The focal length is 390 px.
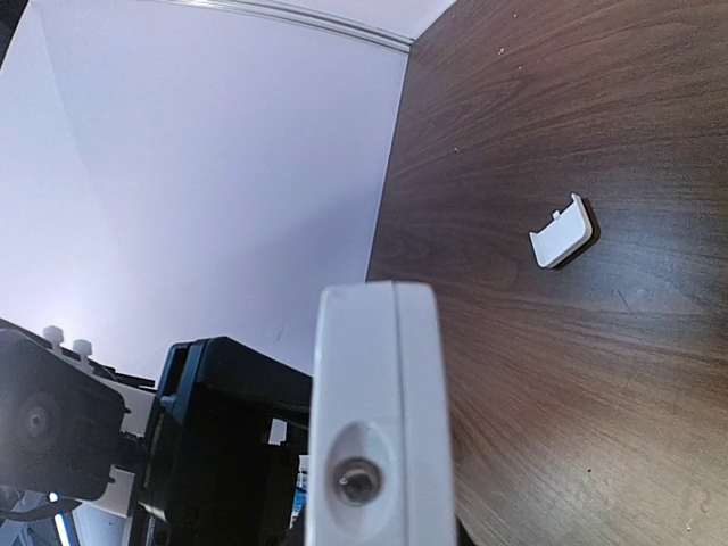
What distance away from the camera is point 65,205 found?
24.54 inches

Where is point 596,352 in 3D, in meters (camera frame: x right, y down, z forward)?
(0.155, 0.056, 0.228)

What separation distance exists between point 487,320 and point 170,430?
308mm

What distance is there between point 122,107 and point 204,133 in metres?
0.20

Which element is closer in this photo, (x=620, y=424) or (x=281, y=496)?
(x=281, y=496)

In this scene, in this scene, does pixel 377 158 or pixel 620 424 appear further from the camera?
pixel 377 158

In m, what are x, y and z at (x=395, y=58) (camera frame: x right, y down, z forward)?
(0.056, -0.456, 0.746)

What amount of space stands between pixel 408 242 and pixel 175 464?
497mm

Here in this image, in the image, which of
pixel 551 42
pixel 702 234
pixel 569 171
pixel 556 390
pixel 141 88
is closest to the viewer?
pixel 702 234

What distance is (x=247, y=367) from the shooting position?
12.0cm

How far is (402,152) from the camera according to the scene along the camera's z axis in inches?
26.22

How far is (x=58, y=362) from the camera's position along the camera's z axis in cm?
7.3

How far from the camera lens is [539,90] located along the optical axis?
320mm

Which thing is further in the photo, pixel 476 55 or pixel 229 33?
pixel 229 33

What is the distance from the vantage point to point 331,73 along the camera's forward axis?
72.2cm

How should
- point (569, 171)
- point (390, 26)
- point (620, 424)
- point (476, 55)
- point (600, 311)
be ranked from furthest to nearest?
point (390, 26) → point (476, 55) → point (569, 171) → point (600, 311) → point (620, 424)

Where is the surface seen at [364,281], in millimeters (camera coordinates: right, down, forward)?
(-10, 23, 791)

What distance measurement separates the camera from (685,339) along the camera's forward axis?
0.16m

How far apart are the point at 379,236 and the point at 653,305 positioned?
548 millimetres

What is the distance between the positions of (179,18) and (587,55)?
778 mm

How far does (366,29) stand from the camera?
2.372 feet

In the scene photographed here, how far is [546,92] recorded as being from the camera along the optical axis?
30.9 centimetres

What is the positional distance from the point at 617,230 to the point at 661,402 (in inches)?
4.63
